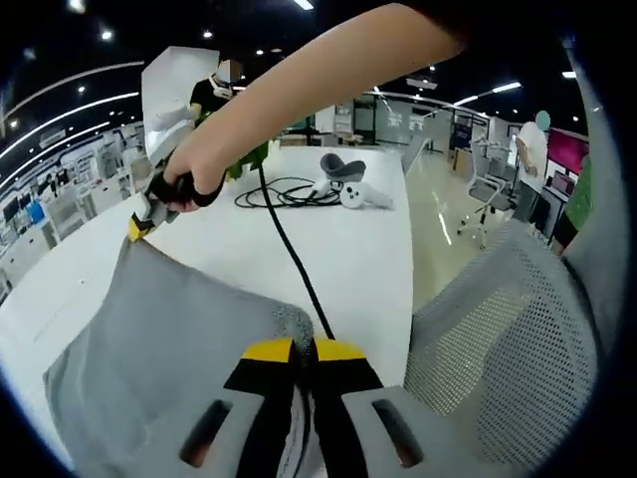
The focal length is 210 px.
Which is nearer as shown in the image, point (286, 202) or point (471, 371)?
point (471, 371)

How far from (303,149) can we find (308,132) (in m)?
0.445

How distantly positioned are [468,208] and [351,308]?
11.300ft

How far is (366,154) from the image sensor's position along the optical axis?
1300 mm

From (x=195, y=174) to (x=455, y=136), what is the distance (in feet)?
22.280

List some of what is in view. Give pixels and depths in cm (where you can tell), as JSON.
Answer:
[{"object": "grey towel", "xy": [169, 349]}, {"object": "white table", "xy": [348, 248], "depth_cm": 37.3}]

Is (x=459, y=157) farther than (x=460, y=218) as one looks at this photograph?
Yes

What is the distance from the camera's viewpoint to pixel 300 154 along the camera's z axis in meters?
1.229

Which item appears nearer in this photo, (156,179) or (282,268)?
(156,179)

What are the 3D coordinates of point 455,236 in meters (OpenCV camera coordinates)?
(1.638, -0.064, 2.004)

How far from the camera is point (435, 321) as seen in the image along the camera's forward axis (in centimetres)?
20.8

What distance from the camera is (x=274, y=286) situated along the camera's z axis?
29.3 centimetres

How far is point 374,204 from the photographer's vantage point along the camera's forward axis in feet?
1.716

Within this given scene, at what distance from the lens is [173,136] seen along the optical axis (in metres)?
0.173

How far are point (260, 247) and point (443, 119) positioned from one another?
21.801 feet

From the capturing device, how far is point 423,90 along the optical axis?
13.722ft

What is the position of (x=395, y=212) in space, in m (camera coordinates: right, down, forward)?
(0.213, -0.075, 0.504)

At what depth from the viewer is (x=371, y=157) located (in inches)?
47.92
